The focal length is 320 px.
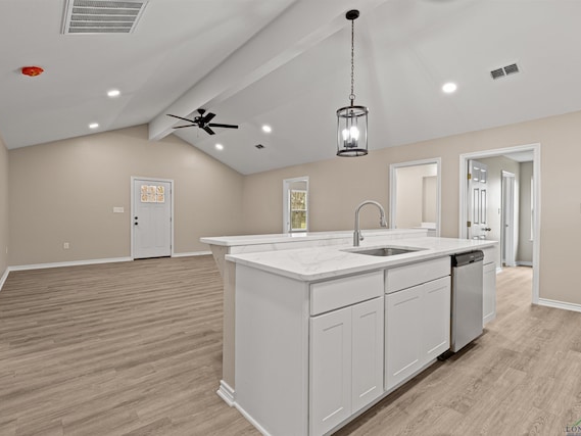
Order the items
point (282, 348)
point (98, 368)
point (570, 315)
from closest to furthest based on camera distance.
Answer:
1. point (282, 348)
2. point (98, 368)
3. point (570, 315)

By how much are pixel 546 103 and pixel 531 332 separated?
2646 millimetres

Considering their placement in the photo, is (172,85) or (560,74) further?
(172,85)

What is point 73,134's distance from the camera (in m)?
6.28

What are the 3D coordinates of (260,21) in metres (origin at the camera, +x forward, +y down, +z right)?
(3.29, -2.00, -0.30)

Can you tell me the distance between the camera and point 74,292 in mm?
4436

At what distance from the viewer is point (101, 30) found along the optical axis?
257cm

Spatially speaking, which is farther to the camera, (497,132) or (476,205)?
(476,205)

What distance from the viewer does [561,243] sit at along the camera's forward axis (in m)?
3.96

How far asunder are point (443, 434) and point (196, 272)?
507 cm

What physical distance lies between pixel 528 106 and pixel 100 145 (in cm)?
769

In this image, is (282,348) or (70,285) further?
(70,285)

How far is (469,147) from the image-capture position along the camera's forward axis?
4.76 metres

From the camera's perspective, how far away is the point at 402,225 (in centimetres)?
734

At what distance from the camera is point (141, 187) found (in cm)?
762

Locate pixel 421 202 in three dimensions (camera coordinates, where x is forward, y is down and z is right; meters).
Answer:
(7.27, -0.34, 2.92)

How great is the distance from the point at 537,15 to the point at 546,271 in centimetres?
290

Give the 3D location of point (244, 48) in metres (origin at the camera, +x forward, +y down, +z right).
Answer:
(3.80, -2.00, -0.55)

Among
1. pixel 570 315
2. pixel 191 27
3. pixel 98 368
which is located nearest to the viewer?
pixel 98 368

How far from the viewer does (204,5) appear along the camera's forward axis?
269 centimetres

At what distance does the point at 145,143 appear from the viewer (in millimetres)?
7594

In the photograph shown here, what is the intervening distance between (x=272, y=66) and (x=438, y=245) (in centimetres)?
255

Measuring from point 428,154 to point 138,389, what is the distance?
4.96 meters
